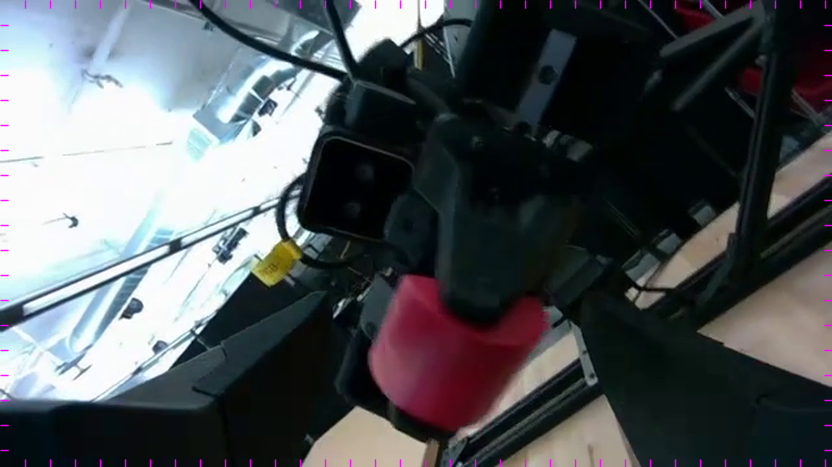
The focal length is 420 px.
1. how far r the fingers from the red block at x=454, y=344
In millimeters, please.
9 millimeters
